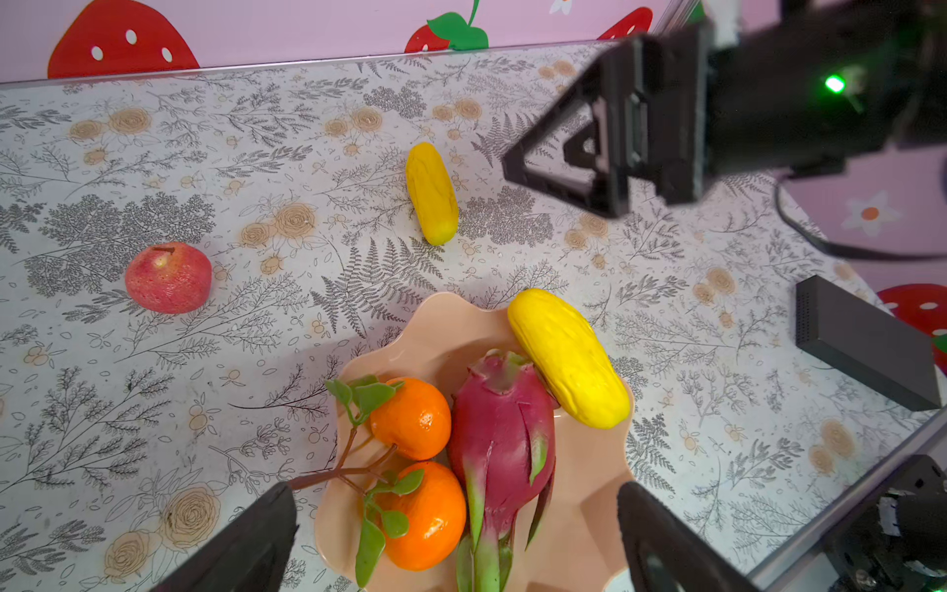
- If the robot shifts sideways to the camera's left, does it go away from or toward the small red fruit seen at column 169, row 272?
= toward
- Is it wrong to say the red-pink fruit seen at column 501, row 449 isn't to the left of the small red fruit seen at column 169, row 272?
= no
